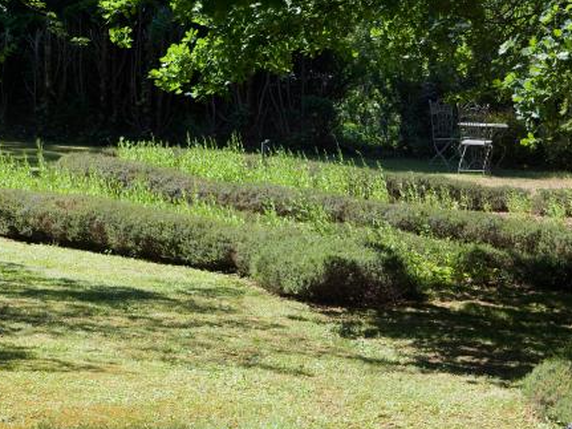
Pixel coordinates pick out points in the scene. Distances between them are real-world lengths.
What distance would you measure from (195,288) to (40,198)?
11.5ft

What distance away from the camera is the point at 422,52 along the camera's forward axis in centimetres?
1113

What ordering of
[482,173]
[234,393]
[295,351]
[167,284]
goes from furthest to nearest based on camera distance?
[482,173] → [167,284] → [295,351] → [234,393]

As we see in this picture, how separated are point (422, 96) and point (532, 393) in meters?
21.4

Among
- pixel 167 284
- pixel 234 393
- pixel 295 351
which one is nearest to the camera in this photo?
pixel 234 393

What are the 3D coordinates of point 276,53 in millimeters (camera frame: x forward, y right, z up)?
(10924, -81, 1424)

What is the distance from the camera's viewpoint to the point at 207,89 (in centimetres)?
1174

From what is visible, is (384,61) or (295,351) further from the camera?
(384,61)

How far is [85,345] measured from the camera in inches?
348

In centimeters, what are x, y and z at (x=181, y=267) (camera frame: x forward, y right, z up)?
(1300, -112, -57)

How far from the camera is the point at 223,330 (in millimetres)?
9760

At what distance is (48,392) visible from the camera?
7408mm

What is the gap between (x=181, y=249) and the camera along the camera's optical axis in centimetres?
1308

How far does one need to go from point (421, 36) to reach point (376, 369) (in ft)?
11.3

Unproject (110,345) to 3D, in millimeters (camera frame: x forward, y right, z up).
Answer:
(8907, -1284, -964)

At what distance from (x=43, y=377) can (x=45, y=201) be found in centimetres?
678

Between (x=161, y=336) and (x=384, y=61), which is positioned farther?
(x=384, y=61)

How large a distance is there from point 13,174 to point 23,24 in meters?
11.1

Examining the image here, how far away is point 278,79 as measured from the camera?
2754 cm

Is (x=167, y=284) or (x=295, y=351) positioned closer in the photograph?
(x=295, y=351)

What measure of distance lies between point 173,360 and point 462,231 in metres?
6.20

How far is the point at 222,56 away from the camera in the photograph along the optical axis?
10.8m

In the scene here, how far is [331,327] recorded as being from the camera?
10.2 metres
